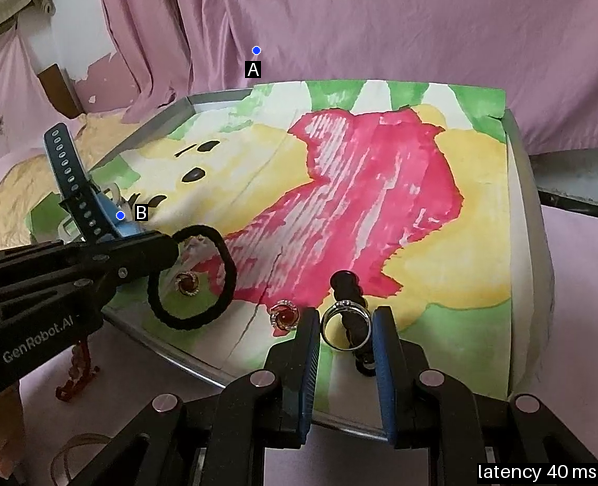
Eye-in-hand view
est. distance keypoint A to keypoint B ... 77 centimeters
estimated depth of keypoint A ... 78 centimeters
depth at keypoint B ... 20 centimeters
